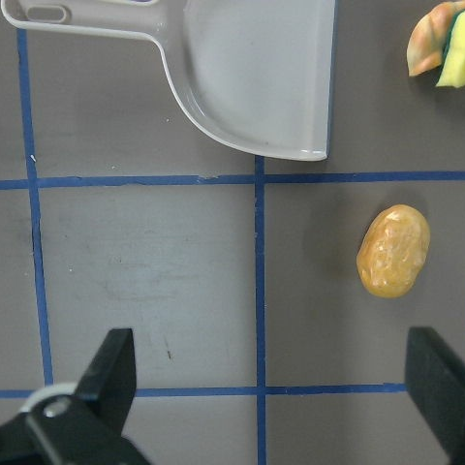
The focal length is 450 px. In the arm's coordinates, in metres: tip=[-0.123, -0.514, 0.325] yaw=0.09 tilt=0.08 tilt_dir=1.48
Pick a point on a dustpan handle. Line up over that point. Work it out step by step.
Dustpan handle: pixel (109, 18)
Going straight down, the gripper lands at: (250, 229)
Error right in the image ~ -0.126 m
Error up in the image ~ 0.198 m
Image right, in the arm's axes = (cos(yaw), sin(yaw)) = (cos(0.09), sin(0.09)) = (0.996, 0.090)
Image up, in the arm's axes = (-sin(yaw), cos(yaw)) = (-0.090, 0.996)
Move = error right * image right + error up * image up = -0.126 * (0.996, 0.090) + 0.198 * (-0.090, 0.996) = (-0.143, 0.186) m
Goal = tip + move = (-0.123, -0.514) + (-0.143, 0.186) = (-0.266, -0.328) m
Length of the move = sqrt((-0.143)**2 + 0.186**2) = 0.235 m
Lined up before moving (within 0.02 m)? 0.235 >= 0.02, so no
